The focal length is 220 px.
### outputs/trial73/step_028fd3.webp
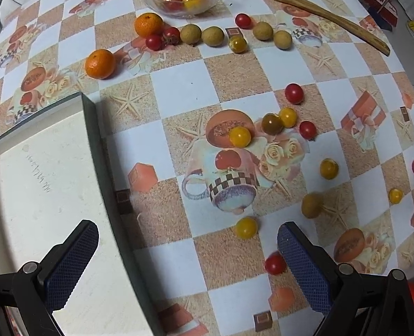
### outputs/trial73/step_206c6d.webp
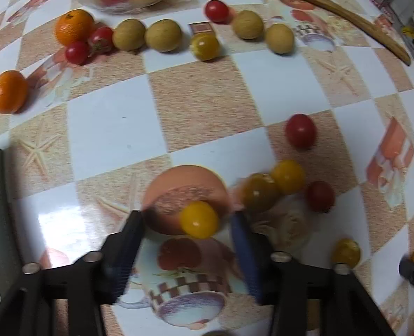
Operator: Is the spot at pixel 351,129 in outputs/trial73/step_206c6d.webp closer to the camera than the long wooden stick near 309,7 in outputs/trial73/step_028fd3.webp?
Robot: yes
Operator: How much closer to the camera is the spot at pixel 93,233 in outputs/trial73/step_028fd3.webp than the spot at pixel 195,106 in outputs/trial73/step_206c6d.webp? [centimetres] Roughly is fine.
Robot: 4 cm
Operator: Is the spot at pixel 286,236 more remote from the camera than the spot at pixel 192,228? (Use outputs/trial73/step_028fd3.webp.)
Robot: no
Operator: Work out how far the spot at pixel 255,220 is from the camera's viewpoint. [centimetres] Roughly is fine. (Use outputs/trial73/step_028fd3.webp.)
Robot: 21 cm
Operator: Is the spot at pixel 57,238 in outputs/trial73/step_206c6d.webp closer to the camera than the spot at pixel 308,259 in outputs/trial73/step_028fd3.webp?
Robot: no
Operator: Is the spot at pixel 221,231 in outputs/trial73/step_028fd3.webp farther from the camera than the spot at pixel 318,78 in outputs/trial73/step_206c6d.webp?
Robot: yes
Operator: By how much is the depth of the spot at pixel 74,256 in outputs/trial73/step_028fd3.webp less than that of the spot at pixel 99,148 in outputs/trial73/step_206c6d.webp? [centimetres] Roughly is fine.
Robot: 5 cm
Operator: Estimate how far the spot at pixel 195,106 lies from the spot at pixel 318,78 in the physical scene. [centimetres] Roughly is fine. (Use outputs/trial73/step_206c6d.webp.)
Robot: 11 cm
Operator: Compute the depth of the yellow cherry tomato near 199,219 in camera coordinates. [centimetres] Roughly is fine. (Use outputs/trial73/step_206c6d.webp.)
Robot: 11 cm
